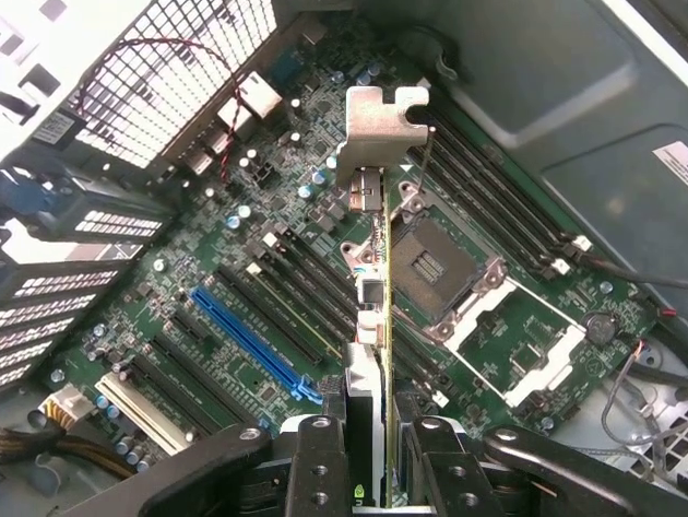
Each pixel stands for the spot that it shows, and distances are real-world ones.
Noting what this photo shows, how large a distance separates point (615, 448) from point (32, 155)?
38.6 centimetres

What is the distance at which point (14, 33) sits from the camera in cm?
26.6

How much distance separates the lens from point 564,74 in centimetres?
19.8

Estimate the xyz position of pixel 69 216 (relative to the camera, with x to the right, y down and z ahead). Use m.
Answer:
(-0.114, -0.017, 0.177)

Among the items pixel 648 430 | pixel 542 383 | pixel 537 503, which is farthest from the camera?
pixel 648 430

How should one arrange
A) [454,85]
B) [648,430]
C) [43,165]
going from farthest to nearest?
[648,430] > [454,85] > [43,165]

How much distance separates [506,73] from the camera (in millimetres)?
230

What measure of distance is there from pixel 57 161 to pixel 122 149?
42 mm

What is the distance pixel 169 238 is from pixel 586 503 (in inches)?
10.41

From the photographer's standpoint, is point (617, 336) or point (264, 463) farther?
point (617, 336)

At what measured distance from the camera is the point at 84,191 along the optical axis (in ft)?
0.577

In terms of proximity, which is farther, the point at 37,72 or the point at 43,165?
the point at 43,165

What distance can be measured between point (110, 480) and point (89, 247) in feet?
0.515

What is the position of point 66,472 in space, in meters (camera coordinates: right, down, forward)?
(-0.160, 0.123, 0.243)

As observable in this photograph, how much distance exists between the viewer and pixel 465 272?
11.26 inches

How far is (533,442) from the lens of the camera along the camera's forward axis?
0.099m

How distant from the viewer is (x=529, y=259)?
28.6 cm

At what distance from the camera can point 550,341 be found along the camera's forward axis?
0.954 feet

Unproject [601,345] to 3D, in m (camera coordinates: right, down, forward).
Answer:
(0.176, 0.060, 0.292)

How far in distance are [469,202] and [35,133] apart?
23.5cm

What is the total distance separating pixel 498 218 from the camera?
11.28 inches

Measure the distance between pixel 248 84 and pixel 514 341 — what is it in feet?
0.777

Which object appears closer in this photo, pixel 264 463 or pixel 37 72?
pixel 264 463
